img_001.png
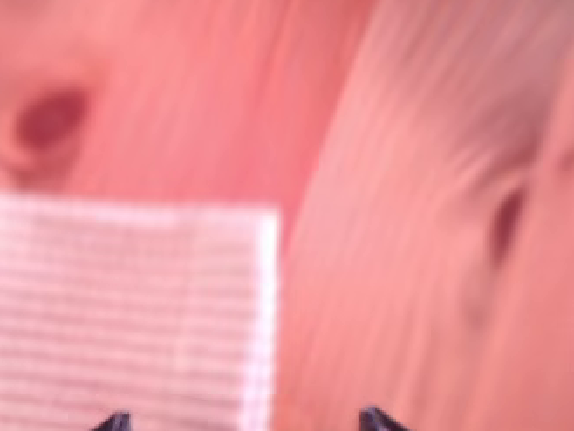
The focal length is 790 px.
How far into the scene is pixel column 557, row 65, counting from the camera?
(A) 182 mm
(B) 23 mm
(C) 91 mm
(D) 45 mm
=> (A) 182 mm
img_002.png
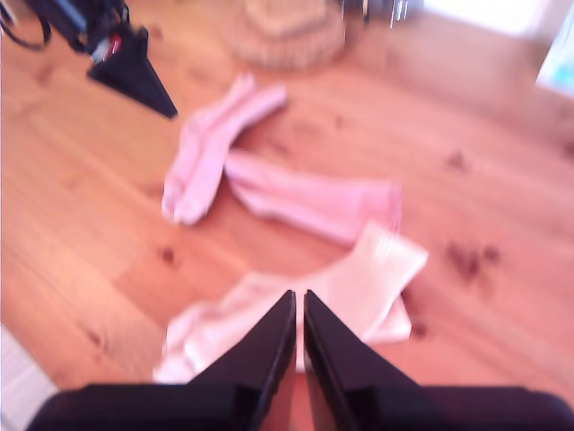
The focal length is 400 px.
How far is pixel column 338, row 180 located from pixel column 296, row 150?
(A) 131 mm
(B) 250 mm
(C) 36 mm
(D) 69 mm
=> (D) 69 mm
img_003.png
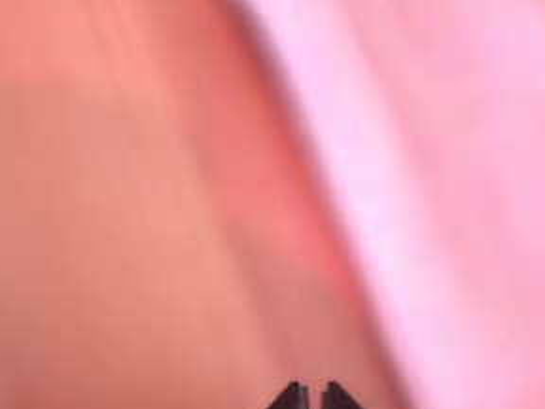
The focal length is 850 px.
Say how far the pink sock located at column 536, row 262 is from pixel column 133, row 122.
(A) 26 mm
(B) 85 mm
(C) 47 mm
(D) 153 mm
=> (B) 85 mm
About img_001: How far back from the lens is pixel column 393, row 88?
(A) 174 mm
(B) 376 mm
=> (A) 174 mm
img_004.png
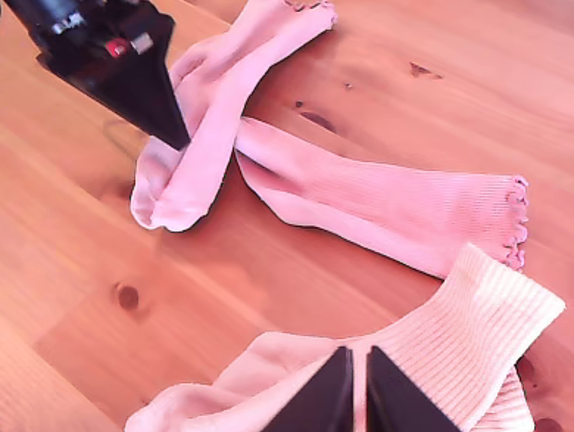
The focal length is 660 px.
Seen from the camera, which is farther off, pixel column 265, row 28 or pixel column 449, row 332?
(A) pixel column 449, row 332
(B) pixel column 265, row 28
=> (B) pixel column 265, row 28
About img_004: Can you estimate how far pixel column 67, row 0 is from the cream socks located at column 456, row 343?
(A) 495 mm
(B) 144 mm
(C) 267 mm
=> (C) 267 mm
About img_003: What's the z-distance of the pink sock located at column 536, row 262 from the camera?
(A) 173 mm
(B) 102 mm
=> (A) 173 mm
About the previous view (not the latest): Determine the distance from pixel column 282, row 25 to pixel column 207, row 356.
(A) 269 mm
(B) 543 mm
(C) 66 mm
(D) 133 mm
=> (C) 66 mm
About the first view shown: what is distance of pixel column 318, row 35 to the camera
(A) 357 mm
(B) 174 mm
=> (B) 174 mm
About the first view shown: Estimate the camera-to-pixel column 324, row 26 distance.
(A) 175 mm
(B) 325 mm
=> (A) 175 mm
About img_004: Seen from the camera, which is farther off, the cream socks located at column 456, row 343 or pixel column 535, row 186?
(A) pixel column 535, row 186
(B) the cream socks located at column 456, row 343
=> (A) pixel column 535, row 186
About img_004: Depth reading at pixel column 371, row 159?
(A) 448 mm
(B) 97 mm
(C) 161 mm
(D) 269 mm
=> (A) 448 mm
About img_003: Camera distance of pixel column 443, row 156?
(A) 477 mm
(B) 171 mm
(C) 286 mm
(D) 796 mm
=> (B) 171 mm
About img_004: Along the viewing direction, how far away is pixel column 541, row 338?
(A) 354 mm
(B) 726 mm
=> (A) 354 mm
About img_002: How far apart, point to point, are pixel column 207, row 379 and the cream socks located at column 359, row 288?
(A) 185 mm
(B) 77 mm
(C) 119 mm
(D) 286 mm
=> (D) 286 mm
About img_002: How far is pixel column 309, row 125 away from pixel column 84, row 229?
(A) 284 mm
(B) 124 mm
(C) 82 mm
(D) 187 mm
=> (A) 284 mm
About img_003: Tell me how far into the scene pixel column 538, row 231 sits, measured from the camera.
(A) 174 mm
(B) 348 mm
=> (A) 174 mm
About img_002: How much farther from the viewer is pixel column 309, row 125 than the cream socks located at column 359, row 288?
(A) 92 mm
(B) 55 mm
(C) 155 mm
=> (C) 155 mm
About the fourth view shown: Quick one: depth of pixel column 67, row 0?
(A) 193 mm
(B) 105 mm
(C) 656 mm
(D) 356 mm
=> (D) 356 mm
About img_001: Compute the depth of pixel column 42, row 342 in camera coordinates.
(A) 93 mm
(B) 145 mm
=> (B) 145 mm
